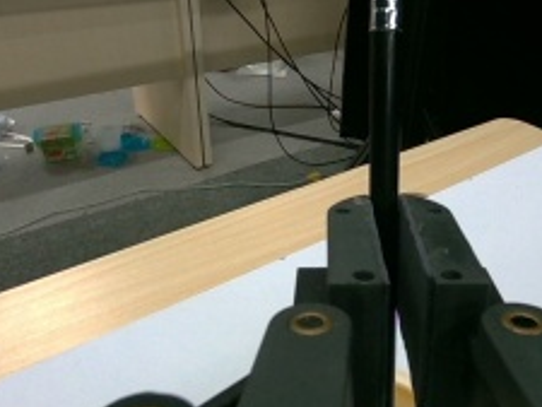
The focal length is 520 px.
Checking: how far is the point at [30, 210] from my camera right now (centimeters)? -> It's about 166.5 cm away.
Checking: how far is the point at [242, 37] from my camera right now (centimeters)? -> It's about 166.2 cm away.
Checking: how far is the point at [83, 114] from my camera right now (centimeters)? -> It's about 216.4 cm away.
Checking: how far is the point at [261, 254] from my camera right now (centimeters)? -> It's about 40.3 cm away.
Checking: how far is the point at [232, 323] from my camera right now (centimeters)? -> It's about 31.5 cm away.
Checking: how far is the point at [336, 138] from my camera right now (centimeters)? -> It's about 198.2 cm away.
